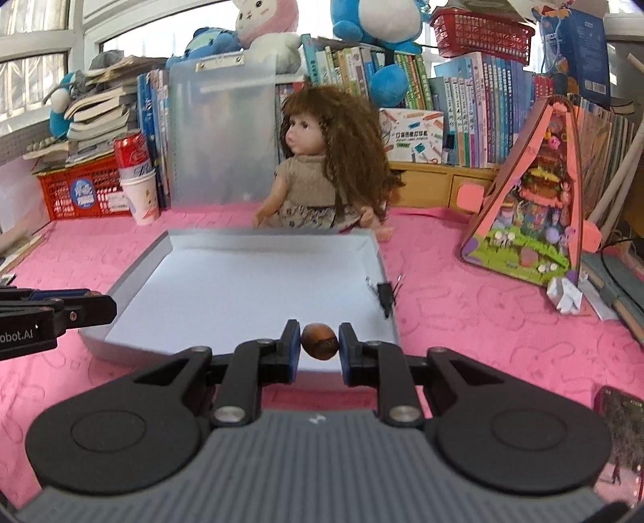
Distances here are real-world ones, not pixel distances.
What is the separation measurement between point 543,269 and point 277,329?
346 millimetres

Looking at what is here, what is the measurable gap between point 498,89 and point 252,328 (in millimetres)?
589

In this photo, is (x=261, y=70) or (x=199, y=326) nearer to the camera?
(x=199, y=326)

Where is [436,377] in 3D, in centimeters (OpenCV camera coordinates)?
(3.4, 3.5, 7.7)

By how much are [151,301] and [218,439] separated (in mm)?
326

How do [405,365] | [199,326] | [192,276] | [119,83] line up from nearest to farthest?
[405,365], [199,326], [192,276], [119,83]

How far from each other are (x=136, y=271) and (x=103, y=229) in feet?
0.975

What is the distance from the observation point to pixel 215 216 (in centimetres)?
53.8

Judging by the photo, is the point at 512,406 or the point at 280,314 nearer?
the point at 512,406

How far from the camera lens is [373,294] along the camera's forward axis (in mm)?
327

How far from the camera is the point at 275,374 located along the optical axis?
9.0 centimetres

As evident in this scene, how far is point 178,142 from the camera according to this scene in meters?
0.522

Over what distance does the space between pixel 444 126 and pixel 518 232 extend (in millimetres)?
257

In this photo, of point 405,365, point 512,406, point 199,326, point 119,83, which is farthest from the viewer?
point 119,83

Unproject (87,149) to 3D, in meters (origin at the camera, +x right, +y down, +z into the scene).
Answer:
(-0.506, -0.235, 0.483)

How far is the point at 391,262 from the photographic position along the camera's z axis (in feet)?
1.288

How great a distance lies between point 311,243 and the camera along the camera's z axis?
1.333 ft

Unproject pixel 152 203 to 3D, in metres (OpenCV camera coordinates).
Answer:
(-0.328, -0.104, 0.525)

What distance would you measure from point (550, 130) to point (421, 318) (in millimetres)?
272

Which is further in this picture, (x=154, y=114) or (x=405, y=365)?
(x=154, y=114)

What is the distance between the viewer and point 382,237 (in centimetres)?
42.8

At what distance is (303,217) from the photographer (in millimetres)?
473

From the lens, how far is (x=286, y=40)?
1.566ft
